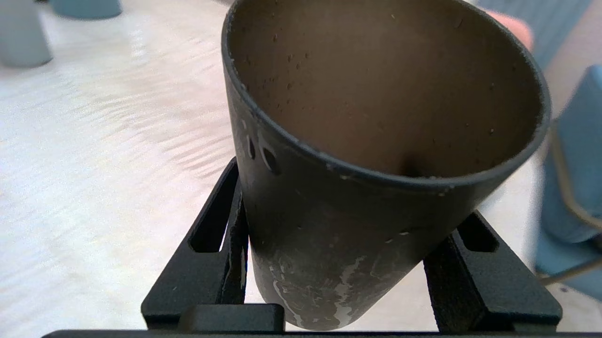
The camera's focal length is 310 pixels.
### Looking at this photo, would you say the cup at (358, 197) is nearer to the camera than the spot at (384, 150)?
yes

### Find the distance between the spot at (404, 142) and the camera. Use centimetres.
approx. 15.2 centimetres

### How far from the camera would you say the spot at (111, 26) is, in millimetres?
approx. 625 millimetres

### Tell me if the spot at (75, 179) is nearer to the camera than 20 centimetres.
no

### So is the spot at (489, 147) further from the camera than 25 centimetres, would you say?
no

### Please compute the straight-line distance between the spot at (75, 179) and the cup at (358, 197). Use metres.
approx. 0.349 metres

